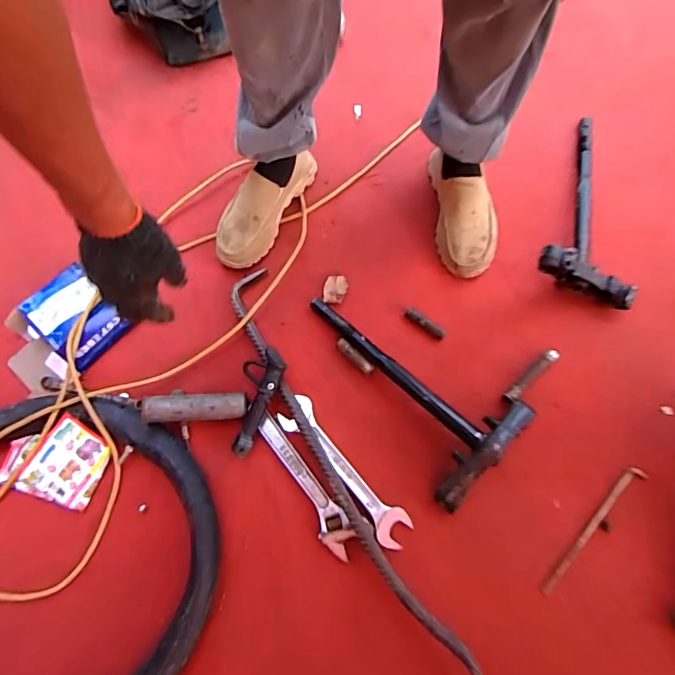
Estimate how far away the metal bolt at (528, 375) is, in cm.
75.6
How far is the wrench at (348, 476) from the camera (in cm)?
72.2
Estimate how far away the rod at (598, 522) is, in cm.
67.8
